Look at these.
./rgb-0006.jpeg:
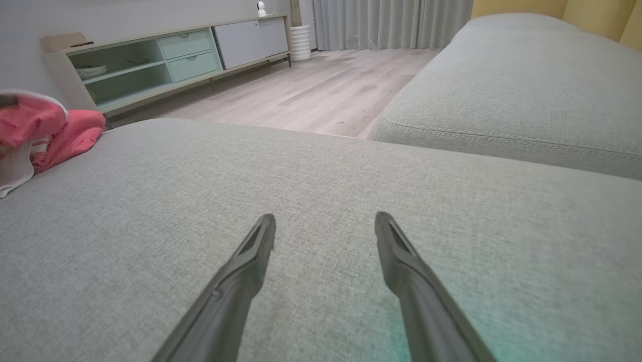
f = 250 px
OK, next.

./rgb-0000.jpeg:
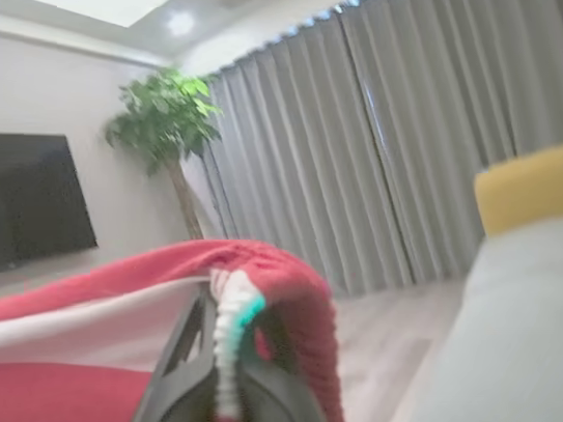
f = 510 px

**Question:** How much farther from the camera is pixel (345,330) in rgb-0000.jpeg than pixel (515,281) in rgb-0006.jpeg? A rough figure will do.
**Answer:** 2786 millimeters.

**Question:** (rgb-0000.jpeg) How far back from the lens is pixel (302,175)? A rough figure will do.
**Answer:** Approximately 4084 millimeters.

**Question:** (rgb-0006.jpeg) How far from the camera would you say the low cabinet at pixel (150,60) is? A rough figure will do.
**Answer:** Approximately 1702 millimeters.

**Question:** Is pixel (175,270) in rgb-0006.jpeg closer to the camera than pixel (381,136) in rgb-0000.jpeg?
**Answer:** Yep.

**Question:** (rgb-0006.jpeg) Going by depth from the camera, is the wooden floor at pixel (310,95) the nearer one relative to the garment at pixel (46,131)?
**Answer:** Nope.

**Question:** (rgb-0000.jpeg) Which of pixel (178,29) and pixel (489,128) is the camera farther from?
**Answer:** Pixel (178,29).

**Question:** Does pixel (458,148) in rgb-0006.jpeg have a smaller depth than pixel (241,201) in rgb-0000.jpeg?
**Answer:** Yep.

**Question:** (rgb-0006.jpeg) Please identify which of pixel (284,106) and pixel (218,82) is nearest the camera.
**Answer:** Pixel (284,106).

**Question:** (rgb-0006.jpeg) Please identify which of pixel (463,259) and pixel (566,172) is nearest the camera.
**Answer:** Pixel (463,259).

